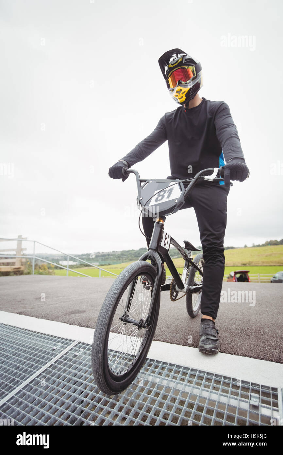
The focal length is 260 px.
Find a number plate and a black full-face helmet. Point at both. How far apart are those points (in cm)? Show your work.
Number plate: at (166, 194), depth ~ 131.3 cm
Black full-face helmet: at (181, 75), depth ~ 151.1 cm
Gap across the image ~ 71.9 cm
Depth gap = 151.1 - 131.3 = 19.8 cm
Straight-line distance = sqrt(gap across the image**2 + depth gap**2) = sqrt(71.9**2 + 19.8**2) = 74.6 cm
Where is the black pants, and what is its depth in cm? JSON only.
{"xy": [209, 239], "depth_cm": 144.3}
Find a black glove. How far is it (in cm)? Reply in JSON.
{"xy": [235, 170], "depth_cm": 116.4}
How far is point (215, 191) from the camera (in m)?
1.497
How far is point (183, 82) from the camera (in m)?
1.518
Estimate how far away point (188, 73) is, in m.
1.503
